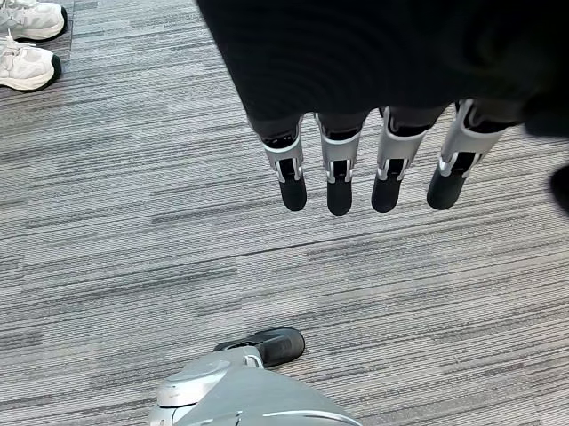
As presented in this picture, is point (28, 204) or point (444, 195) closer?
point (444, 195)

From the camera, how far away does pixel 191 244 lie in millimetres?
615

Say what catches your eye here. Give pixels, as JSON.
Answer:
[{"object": "grey striped floor", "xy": [133, 240]}]

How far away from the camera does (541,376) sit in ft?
1.79

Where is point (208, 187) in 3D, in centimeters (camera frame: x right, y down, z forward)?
(-19.4, -9.8, 65.5)

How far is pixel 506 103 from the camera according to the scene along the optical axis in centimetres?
6.9

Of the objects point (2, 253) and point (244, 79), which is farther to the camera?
point (2, 253)

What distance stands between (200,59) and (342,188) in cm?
80.3

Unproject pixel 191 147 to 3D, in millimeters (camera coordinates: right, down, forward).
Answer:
(-245, -201, 685)

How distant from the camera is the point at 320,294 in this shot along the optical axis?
1.941 ft

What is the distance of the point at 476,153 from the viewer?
0.380 ft

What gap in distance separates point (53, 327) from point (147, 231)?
0.26 m

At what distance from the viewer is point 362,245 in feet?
2.03

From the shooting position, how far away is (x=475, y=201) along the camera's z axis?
25.45 inches

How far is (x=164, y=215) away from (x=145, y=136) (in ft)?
0.73

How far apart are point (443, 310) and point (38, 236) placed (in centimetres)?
89.2

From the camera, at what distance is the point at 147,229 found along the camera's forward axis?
624mm

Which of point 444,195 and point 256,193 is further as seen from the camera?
point 256,193
